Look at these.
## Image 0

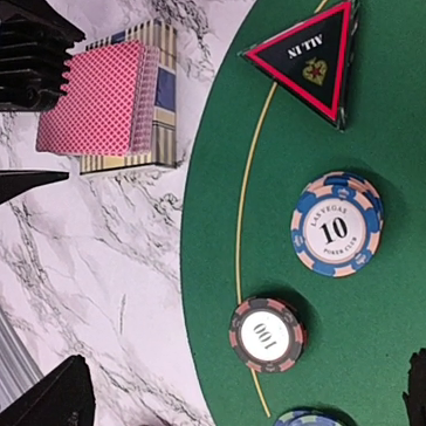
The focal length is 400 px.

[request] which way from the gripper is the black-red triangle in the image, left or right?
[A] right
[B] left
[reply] [A]
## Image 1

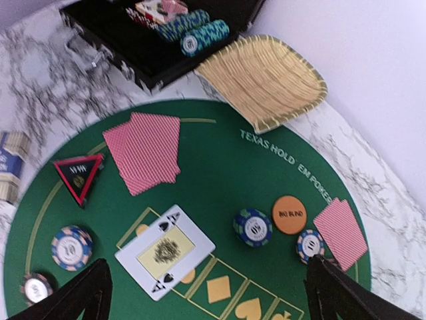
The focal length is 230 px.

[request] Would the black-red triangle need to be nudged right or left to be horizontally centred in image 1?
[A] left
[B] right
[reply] [B]
